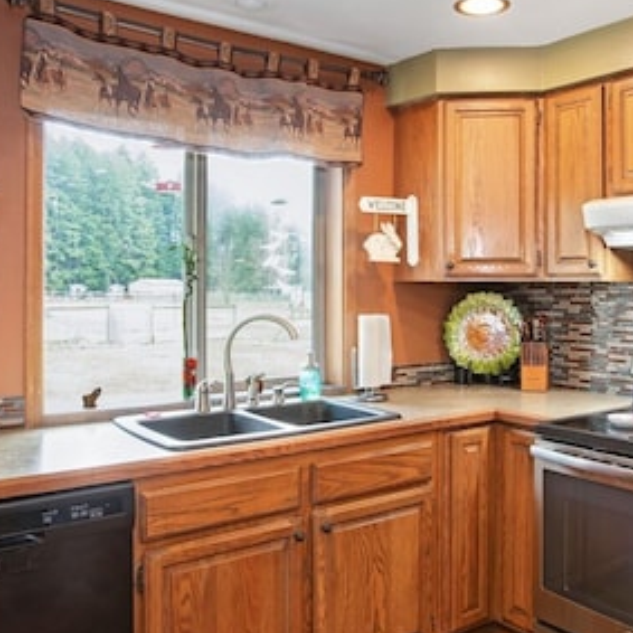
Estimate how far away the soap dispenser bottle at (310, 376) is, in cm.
284.4
